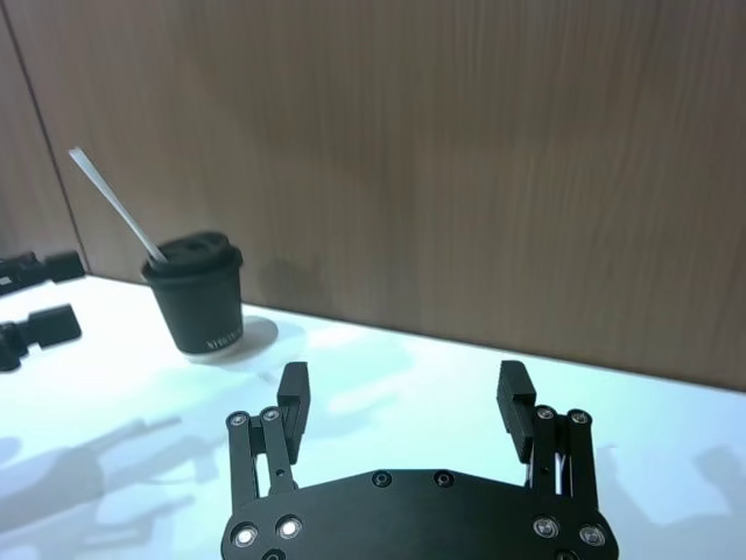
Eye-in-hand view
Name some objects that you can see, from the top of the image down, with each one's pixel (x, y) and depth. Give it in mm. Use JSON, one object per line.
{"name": "white straw", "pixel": [81, 159], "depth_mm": 319}
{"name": "black coffee cup", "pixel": [196, 291], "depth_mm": 391}

